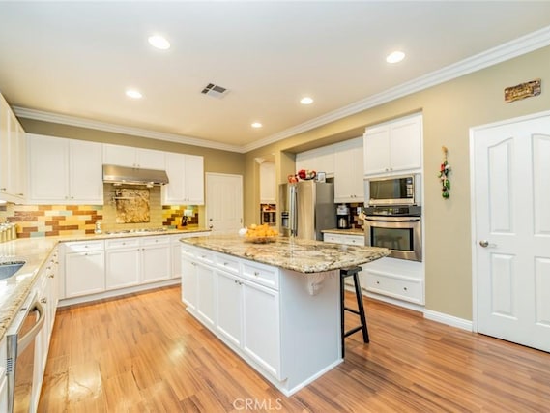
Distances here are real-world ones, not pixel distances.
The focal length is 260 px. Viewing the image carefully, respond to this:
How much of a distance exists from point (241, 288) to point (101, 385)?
1.17 meters

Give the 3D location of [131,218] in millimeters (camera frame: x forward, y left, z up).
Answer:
(4522, 2400, -196)

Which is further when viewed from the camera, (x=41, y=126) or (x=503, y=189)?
(x=41, y=126)

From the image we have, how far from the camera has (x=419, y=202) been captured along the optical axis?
9.53 feet

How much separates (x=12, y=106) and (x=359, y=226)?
5065mm

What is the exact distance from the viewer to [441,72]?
2.60 meters

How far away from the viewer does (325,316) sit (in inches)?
78.7

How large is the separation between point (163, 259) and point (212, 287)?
2073mm

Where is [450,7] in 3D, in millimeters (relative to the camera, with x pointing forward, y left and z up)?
(1793, -1244, 1406)

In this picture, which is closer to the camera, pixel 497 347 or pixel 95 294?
pixel 497 347

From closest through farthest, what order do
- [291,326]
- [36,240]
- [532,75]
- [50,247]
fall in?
[291,326]
[532,75]
[50,247]
[36,240]

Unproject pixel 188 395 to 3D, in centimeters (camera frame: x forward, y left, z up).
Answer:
(181, 58, -129)

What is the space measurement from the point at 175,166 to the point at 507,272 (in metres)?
4.77

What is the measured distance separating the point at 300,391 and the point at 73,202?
3.90 meters

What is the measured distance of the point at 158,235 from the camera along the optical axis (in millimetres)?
4235

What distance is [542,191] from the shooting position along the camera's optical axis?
2.09m

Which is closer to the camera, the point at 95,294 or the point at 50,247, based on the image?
the point at 50,247

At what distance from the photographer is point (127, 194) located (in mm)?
4497

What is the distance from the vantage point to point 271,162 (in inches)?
234

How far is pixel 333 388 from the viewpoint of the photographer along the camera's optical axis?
180cm

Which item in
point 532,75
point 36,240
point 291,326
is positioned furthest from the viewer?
point 36,240

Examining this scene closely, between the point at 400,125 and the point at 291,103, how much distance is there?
139 centimetres

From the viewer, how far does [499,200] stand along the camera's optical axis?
232 centimetres
